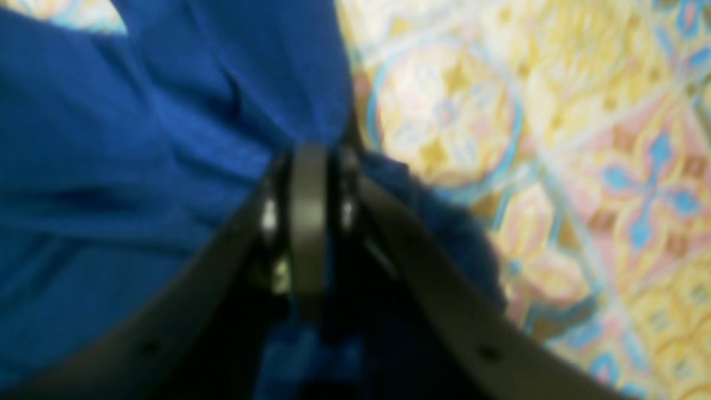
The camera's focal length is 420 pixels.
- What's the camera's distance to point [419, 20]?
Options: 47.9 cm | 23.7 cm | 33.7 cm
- 23.7 cm
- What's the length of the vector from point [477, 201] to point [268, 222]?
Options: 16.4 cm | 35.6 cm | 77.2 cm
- 16.4 cm
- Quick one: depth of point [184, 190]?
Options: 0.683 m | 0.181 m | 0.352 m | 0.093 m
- 0.181 m
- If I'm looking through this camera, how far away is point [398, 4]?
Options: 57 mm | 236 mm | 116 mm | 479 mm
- 236 mm
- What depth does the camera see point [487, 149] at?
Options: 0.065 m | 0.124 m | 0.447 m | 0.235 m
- 0.235 m
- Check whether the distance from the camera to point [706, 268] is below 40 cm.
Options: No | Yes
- Yes
